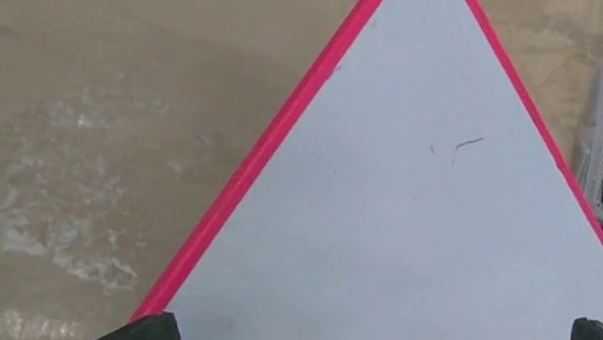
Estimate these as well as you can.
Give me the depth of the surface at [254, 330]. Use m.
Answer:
0.233 metres
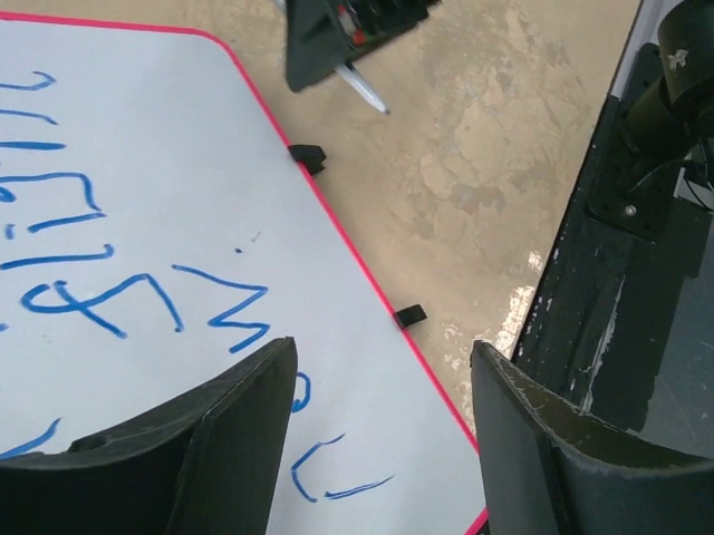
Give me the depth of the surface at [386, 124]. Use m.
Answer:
0.418 metres
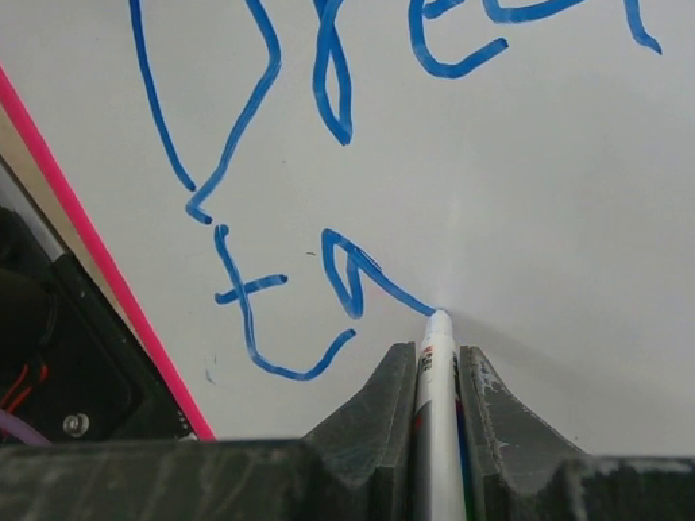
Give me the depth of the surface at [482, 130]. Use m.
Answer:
0.157 metres
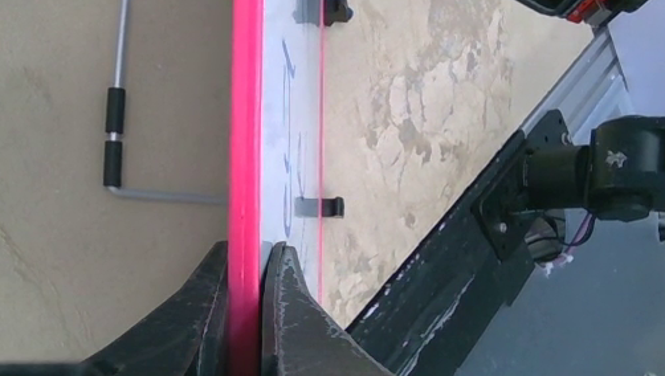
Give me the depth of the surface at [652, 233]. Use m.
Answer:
0.835 metres
